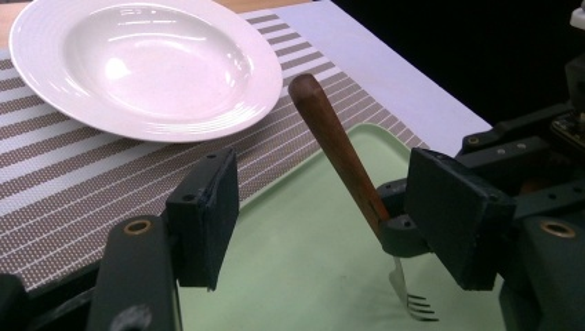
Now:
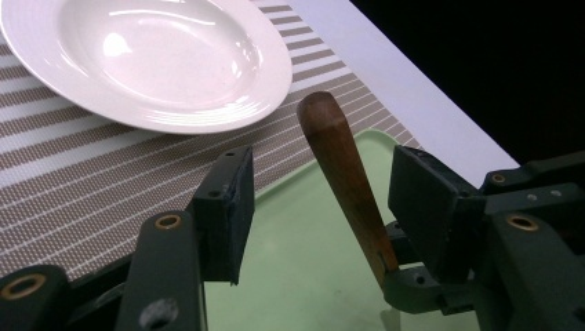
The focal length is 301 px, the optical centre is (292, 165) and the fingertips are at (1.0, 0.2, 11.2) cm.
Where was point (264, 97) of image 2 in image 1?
[257, 101]
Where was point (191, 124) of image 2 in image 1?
[191, 133]
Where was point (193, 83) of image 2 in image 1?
[191, 95]
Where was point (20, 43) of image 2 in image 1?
[32, 74]
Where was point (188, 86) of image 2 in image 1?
[186, 99]
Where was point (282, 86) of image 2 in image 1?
[273, 89]
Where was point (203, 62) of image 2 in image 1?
[198, 76]
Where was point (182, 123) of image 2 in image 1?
[183, 132]
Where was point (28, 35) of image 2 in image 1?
[38, 66]
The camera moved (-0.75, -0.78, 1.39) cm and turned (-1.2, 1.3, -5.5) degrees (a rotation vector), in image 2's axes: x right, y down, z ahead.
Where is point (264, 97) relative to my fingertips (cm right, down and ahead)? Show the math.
Same point in image 1: (257, 101)
Lens distortion: small
With the camera's turn undone = (257, 101) rotated by (1.2, -1.3, 5.5) degrees = (257, 91)
Disparity in x = 257 − 264 = -7 px, too small to triangulate
Depth by eye ≈ 25.1 cm
Right of the camera = (x − centre x) × depth ÷ focal length = (264 − 292) × 25.1 ÷ 301 = -2.3 cm
Down from the camera = (y − centre y) × depth ÷ focal length = (97 − 165) × 25.1 ÷ 301 = -5.7 cm
From the fingertips = (right, down, depth) − fingertips = (-2.3, -5.7, 25.1) − (1.0, 0.2, 11.2) = (-3.3, -5.9, 13.9) cm
Between the fingers? no
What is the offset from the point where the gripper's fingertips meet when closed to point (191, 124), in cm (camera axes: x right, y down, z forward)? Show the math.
Same point in image 1: (191, 133)
Lens distortion: small
With the camera's turn undone = (191, 133) rotated by (1.2, -1.3, 5.5) degrees = (187, 116)
Disparity in y = 116 − 124 = -8 px, too small to triangulate
Depth by eye ≈ 20.4 cm
Right of the camera = (x − centre x) × depth ÷ focal length = (191 − 292) × 20.4 ÷ 301 = -6.8 cm
Down from the camera = (y − centre y) × depth ÷ focal length = (124 − 165) × 20.4 ÷ 301 = -2.8 cm
From the fingertips = (right, down, depth) − fingertips = (-6.8, -2.8, 20.4) − (1.0, 0.2, 11.2) = (-7.8, -3.0, 9.2) cm
Between the fingers? no
